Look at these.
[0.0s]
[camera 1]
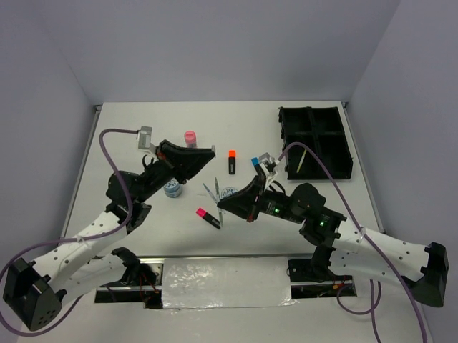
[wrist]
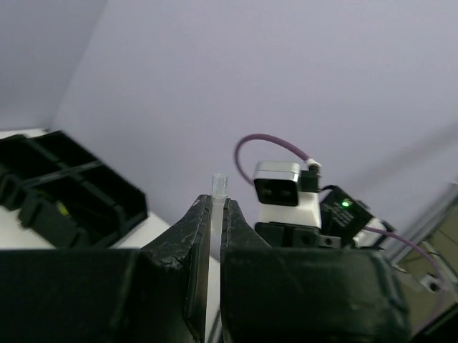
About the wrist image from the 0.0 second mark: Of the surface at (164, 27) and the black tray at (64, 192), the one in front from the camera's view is the black tray at (64, 192).
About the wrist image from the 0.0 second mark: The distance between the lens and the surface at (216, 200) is five inches.
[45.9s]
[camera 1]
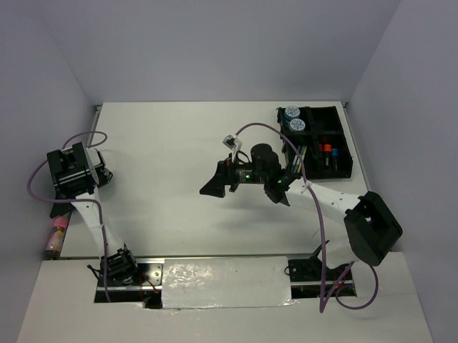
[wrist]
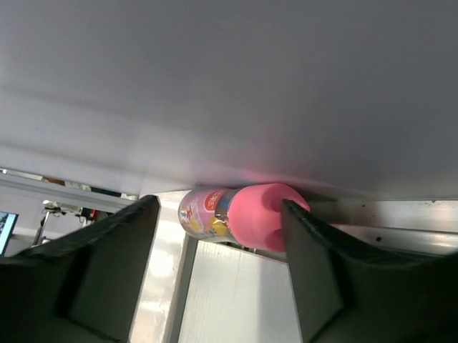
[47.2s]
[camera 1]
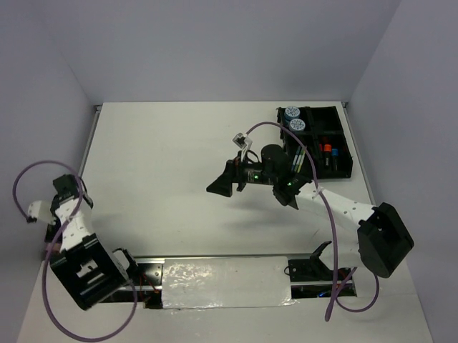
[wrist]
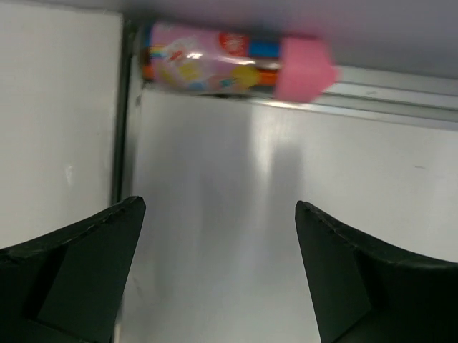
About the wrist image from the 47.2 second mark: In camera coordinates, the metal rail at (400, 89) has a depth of eight inches.
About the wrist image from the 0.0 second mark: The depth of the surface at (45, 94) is thirty inches.
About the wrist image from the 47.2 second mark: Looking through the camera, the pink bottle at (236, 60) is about seven inches away.
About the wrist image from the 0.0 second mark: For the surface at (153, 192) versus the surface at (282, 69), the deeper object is the surface at (153, 192).
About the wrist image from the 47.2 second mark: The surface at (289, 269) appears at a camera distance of nine inches.
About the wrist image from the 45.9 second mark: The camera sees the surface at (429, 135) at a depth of three inches.
